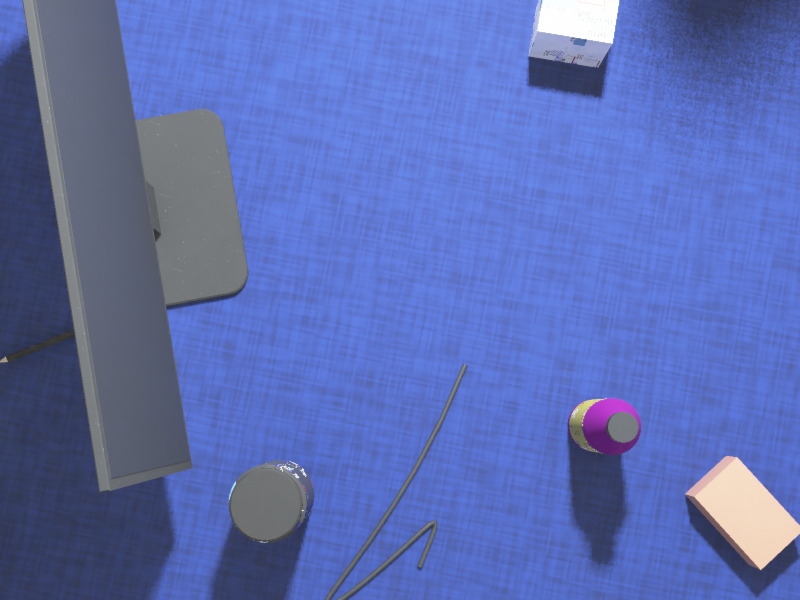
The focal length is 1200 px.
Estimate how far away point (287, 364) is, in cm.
137.3
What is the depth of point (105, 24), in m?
1.208
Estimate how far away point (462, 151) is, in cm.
139.7
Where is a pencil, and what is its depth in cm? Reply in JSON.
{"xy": [38, 346], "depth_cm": 136.6}
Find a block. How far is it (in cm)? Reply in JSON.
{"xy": [744, 512], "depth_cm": 131.6}
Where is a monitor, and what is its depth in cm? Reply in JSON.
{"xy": [124, 232], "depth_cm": 111.3}
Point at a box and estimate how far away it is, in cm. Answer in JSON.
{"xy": [573, 30], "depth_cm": 131.4}
